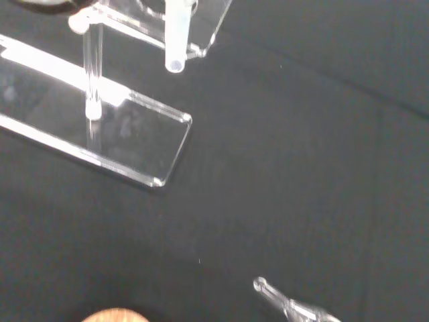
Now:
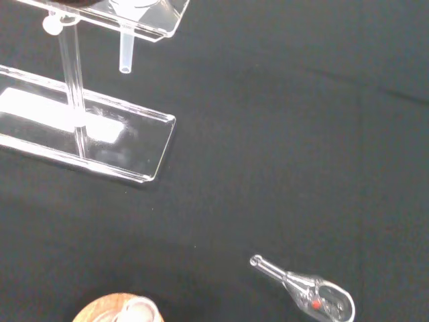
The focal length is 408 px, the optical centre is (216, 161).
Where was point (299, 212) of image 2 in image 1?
[309, 235]
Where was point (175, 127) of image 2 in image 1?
[190, 128]
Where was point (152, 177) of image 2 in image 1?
[163, 181]
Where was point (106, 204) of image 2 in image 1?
[113, 207]
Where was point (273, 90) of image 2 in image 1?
[297, 98]
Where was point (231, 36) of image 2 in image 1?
[260, 32]
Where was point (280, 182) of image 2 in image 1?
[294, 200]
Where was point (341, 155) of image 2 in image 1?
[359, 177]
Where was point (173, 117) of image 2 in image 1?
[190, 117]
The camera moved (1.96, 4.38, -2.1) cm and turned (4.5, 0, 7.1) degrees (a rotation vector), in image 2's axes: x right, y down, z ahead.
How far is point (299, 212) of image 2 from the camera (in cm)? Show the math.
Match in image 1: (309, 235)
Lens distortion: small
Corrected for the turn = (309, 235) rotated by (-4.5, 0, -7.1) degrees = (321, 256)
Disparity in y = 256 - 212 = 44 px
Pixels from centre = 256 - 161 = 95 px
Depth = (focal length * move down - pixels from centre * move ahead) / disparity = (408 * 4.38 - 95 * (-2.1)) / 44 = (1787.04 - (-199.5)) / 44 = 1986.54 / 44 = 45.1 cm
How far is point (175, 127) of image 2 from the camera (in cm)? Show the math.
Match in image 1: (190, 128)
Lens distortion: small
Corrected for the turn = (190, 128) rotated by (-4.5, 0, -7.1) degrees = (188, 163)
Disparity in y = 163 - 127 = 36 px
Pixels from centre = 163 - 161 = 2 px
Depth = (focal length * move down - pixels from centre * move ahead) / disparity = (408 * 4.38 - 2 * (-2.1)) / 36 = (1787.04 - (-4.2)) / 36 = 1791.24 / 36 = 49.8 cm
